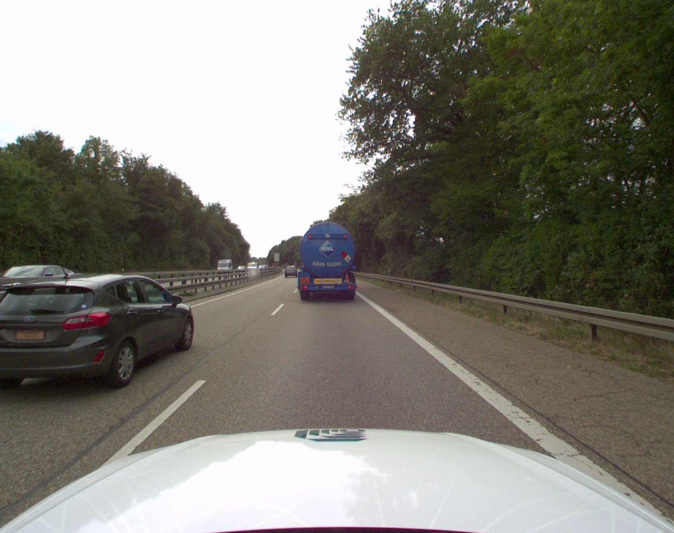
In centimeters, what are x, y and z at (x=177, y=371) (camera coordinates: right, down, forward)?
(-235, 152, 627)

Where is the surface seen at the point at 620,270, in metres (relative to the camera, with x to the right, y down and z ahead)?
(7.06, 0.09, 11.00)

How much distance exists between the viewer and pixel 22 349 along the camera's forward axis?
13.0 ft

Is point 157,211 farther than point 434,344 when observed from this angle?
Yes

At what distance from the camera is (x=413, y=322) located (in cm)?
1160

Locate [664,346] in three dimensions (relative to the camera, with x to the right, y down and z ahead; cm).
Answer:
(621, 151, 841)

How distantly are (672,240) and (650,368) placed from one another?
4.45 metres

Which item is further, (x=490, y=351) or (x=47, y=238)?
(x=47, y=238)

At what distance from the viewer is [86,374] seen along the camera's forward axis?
4639 mm

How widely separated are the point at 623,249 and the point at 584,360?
5.69m

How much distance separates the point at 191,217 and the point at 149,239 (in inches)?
285

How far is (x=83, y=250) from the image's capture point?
42654 mm

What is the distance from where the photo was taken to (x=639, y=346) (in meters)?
7.40

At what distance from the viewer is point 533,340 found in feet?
28.5

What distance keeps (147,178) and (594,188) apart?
56.3 metres

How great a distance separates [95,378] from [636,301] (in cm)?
1140

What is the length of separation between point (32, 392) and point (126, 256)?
2183 inches

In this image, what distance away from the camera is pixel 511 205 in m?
20.6

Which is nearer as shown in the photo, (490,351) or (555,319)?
(490,351)

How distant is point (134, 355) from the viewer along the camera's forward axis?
606cm

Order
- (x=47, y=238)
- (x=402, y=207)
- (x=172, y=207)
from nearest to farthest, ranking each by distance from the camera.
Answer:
1. (x=402, y=207)
2. (x=47, y=238)
3. (x=172, y=207)

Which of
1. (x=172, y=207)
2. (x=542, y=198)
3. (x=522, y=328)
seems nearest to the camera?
(x=522, y=328)

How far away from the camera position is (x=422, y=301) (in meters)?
18.1
